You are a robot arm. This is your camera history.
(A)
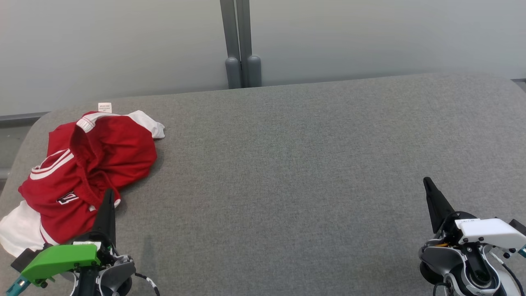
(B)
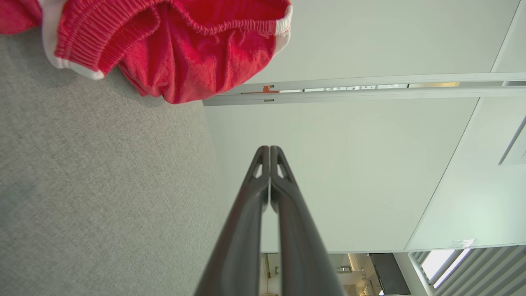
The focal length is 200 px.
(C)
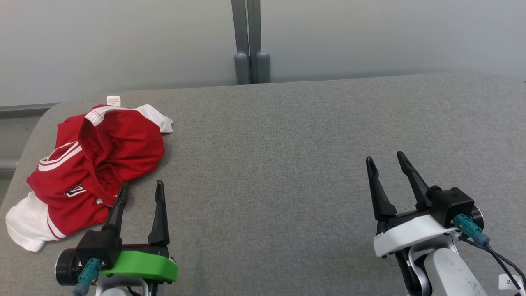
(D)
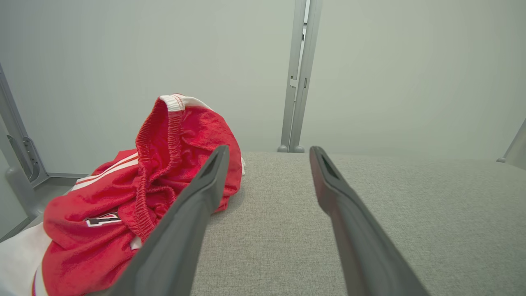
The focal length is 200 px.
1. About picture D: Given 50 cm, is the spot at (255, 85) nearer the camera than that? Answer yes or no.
No.
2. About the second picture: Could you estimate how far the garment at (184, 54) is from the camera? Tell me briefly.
The z-distance from the camera to the garment at (184, 54) is 17.3 cm.
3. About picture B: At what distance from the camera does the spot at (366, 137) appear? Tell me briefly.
The distance from the camera to the spot at (366, 137) is 76.3 cm.
